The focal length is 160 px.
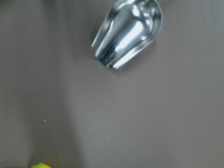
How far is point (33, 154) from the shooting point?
331mm

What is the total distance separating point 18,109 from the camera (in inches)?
12.72

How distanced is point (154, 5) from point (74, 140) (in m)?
0.31

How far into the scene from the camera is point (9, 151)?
0.33 m

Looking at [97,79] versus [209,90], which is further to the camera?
[209,90]

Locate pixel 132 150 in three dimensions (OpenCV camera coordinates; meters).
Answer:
(0.043, 0.145, 0.351)

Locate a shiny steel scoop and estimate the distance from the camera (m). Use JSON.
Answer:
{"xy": [128, 33], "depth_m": 0.313}

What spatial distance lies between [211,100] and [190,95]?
5.2cm

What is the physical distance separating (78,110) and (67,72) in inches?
3.18

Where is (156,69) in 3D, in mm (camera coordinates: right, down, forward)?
(94, -30, 345)

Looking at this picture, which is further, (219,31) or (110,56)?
(219,31)

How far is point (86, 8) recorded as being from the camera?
0.32 meters

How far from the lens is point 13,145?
32.6 cm

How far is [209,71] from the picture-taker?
35.7cm

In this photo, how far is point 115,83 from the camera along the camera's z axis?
13.34 inches

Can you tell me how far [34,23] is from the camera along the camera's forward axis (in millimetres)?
316

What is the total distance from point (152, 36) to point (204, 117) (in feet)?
0.71
